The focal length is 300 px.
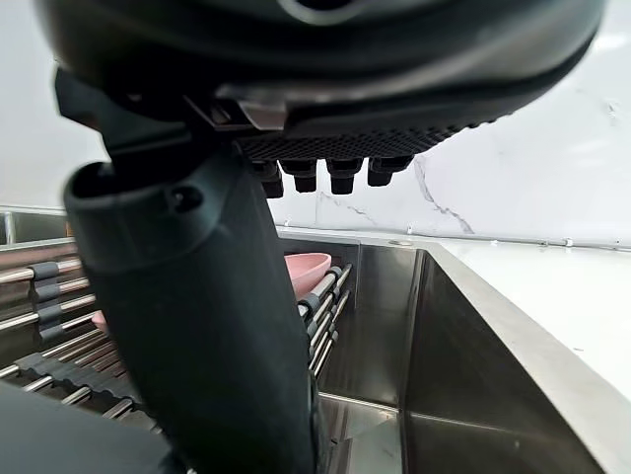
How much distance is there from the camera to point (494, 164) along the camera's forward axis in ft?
1.468

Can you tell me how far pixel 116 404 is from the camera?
0.567ft

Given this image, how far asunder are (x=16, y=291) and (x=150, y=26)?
25.5cm

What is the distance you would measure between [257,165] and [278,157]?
0.082ft

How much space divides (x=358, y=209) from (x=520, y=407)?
40.3 cm

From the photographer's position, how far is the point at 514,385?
11.4 centimetres

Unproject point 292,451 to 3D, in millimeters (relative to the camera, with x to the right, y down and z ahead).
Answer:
(-7, 49, 69)

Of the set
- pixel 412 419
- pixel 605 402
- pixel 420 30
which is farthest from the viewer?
pixel 412 419

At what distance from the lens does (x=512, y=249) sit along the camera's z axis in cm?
43.1

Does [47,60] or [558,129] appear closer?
[558,129]

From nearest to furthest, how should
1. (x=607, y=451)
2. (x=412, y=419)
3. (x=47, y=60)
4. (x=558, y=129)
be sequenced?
(x=607, y=451) < (x=412, y=419) < (x=558, y=129) < (x=47, y=60)

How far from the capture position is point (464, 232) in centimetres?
46.5

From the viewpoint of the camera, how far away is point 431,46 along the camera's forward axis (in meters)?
0.044

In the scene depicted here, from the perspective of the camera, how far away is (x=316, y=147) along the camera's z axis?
7.6 centimetres

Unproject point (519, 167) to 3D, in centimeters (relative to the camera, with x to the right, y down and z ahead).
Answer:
(29.1, -10.8, 44.1)

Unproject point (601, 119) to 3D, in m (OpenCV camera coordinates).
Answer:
(0.394, -0.169, 0.414)

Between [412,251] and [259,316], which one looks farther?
[412,251]

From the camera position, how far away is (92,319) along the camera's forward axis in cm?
24.2

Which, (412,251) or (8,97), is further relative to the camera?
(8,97)

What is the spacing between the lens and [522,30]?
4.3 cm

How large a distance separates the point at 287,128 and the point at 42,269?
260 mm

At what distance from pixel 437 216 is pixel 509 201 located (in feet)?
0.340

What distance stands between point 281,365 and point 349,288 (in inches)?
11.23
